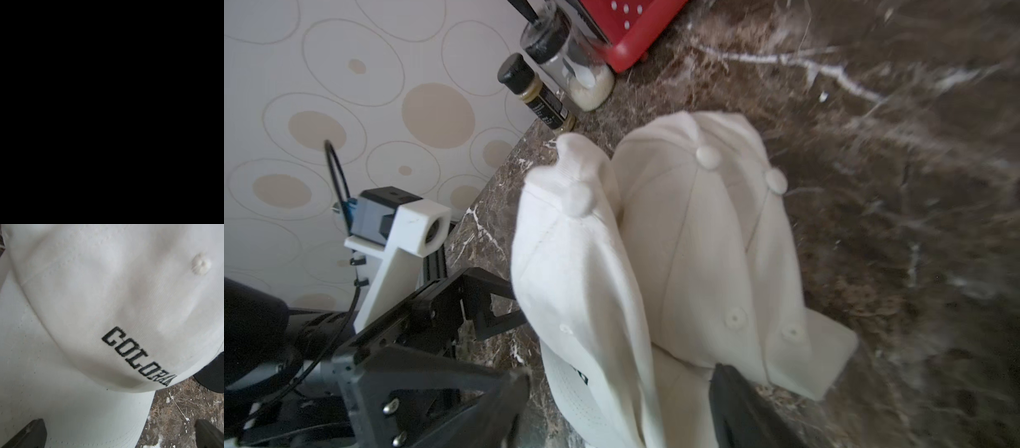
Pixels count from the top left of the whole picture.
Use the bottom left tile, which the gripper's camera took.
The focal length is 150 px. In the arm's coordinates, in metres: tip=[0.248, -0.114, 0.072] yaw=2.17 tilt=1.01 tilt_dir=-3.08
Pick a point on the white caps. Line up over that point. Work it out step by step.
White caps: pixel (115, 297)
Spot straight below the gripper: (75, 417)
Offset right in the picture ≈ -0.025 m, after correcting for the viewing angle (in raw pixels, the point is right of the landing spot)
Offset up in the picture ≈ 0.062 m
Picture right, in the arm's axes = (cos(yaw), sin(yaw)) = (cos(2.17), sin(2.17)) = (-0.564, 0.826)
Picture up, in the arm's axes = (-sin(yaw), cos(yaw)) = (-0.826, -0.564)
Move = offset right * picture right + offset up * picture up = -0.025 * (-0.564, 0.826) + 0.062 * (-0.826, -0.564) = (-0.037, -0.056) m
Goal = tip + move = (0.248, -0.114) + (-0.037, -0.056) = (0.211, -0.170) m
Distance to move = sqrt((-0.037)^2 + (-0.056)^2) = 0.067 m
Already lined up (within 0.02 m)? 0.067 >= 0.02, so no
